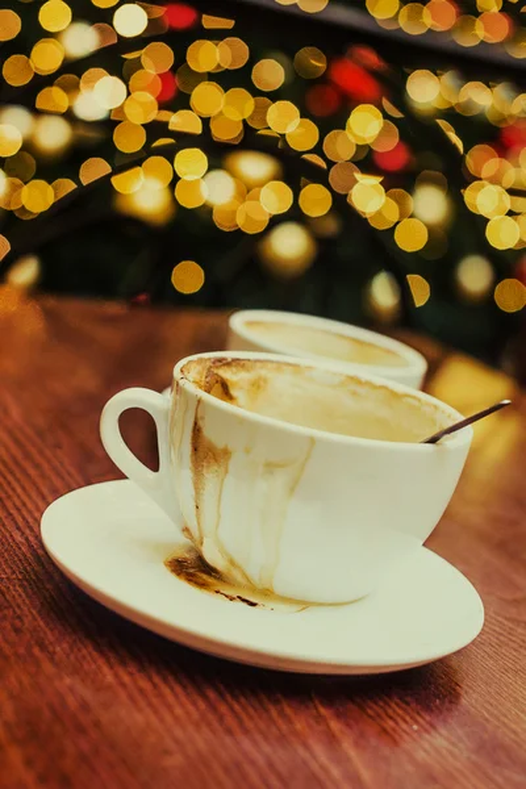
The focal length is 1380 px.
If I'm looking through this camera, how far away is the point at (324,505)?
around 43.7 cm
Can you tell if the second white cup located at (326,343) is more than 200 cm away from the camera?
no
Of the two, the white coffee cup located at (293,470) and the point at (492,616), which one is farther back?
the point at (492,616)
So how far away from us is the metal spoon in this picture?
around 45.4 cm
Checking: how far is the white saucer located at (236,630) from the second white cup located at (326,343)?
around 34.4 cm
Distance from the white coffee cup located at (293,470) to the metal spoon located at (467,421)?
around 6.3 cm
